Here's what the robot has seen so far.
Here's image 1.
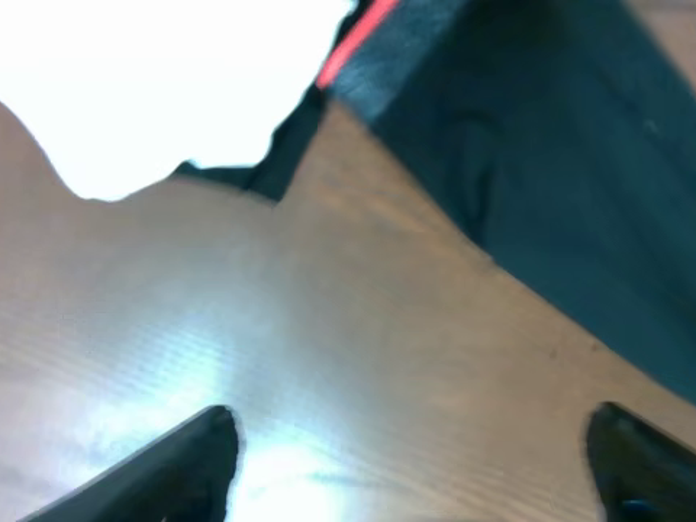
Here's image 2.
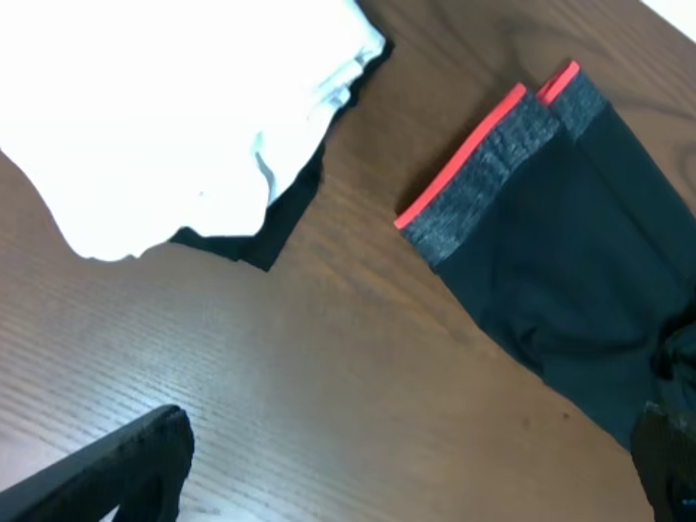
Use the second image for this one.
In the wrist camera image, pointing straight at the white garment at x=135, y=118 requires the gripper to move up.
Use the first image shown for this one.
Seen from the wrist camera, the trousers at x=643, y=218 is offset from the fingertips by 0.189 metres to the right.
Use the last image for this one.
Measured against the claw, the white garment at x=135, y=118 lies left.
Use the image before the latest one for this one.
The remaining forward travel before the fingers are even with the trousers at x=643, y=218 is 0.294 metres.
